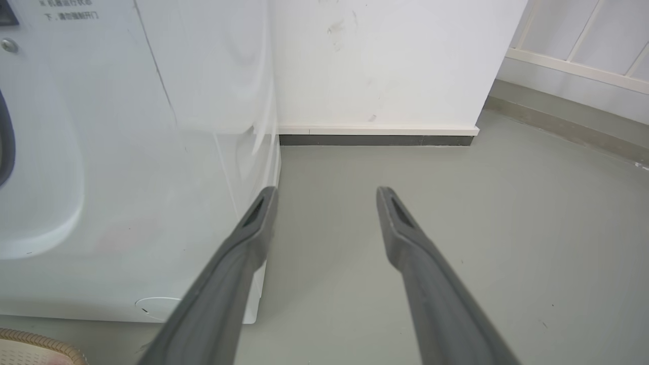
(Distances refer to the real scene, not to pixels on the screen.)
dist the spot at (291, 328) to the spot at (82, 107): 43.2 centimetres
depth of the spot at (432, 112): 82.0 centimetres
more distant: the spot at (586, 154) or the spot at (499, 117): the spot at (499, 117)
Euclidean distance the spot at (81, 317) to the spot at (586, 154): 149.7 centimetres
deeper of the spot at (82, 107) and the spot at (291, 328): the spot at (291, 328)
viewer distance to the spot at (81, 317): 39.0 centimetres
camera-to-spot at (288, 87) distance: 76.0 centimetres
